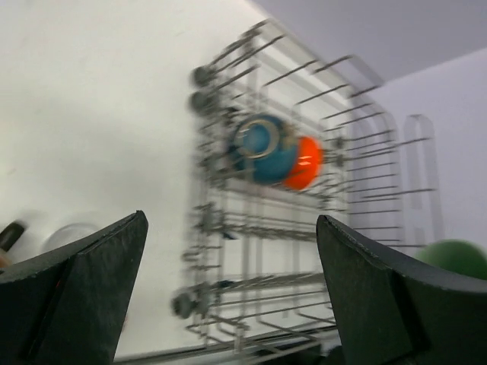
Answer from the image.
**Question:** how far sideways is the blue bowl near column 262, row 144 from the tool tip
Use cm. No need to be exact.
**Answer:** 3 centimeters to the right.

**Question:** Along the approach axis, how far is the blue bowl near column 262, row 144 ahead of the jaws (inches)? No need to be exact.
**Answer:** 10 inches.

